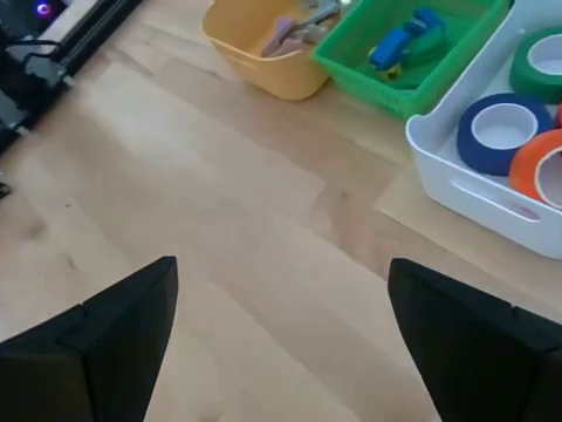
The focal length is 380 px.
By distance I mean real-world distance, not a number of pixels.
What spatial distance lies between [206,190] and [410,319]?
0.334 meters

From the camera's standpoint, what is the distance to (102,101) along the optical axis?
0.541 m

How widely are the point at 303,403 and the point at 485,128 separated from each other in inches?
10.18

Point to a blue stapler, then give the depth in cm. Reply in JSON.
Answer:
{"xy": [402, 34], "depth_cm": 35.6}

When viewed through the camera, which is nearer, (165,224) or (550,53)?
(550,53)

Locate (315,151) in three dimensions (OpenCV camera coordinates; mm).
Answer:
(34, -59, 383)

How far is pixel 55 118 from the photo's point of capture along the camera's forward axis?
564 mm

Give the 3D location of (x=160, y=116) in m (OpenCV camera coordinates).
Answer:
(-0.157, -0.123, 0.483)

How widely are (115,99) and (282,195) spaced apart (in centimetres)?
32.4

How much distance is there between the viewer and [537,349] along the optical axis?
2.46 inches

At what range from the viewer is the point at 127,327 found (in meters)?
0.070

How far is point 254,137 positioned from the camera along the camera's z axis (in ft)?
1.368

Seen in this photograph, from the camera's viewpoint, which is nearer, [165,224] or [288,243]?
[288,243]

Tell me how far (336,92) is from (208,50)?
0.676ft

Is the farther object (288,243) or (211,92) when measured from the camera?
(211,92)

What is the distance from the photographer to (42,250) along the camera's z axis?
17.82 inches

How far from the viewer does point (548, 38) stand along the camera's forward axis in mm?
320

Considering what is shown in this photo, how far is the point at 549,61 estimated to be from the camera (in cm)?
32.2
